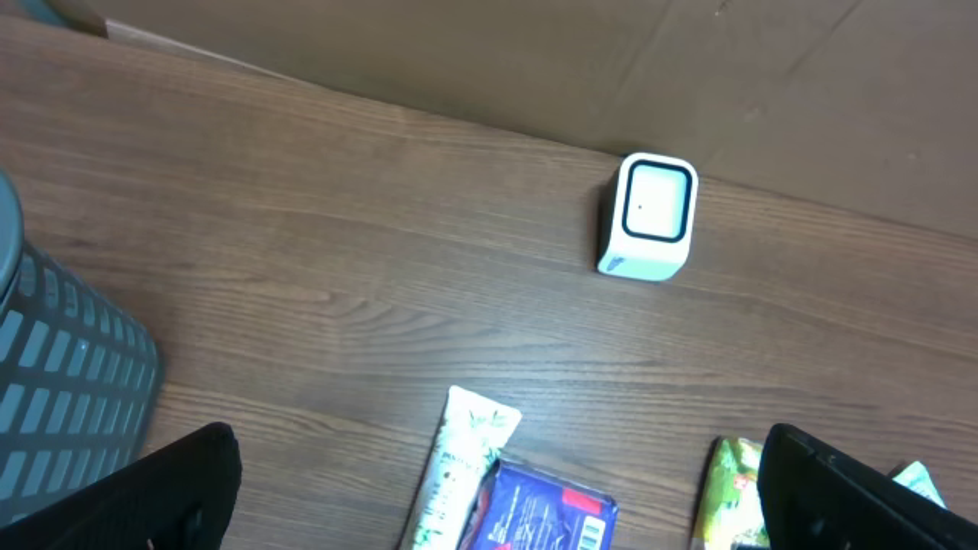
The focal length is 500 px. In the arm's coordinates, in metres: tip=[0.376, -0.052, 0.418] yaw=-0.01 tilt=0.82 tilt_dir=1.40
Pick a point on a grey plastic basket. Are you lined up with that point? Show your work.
Grey plastic basket: at (80, 359)
Where the gripper would land, going straight down: (417, 453)
Offset right in the image ≈ -0.235 m
Offset up in the image ≈ 0.057 m
Image right, in the arm's axes = (cos(yaw), sin(yaw)) = (cos(-0.01), sin(-0.01)) = (1.000, -0.010)
Image up, in the arm's axes = (-sin(yaw), cos(yaw)) = (0.010, 1.000)
Move = offset right * image right + offset up * image up = -0.235 * (1.000, -0.010) + 0.057 * (0.010, 1.000) = (-0.234, 0.059) m
Target = tip + move = (0.376, -0.052) + (-0.234, 0.059) = (0.142, 0.007) m
Distance to move = sqrt((-0.234)^2 + 0.059^2) = 0.241 m
Lined up (within 0.02 m)? 0.241 >= 0.02, so no
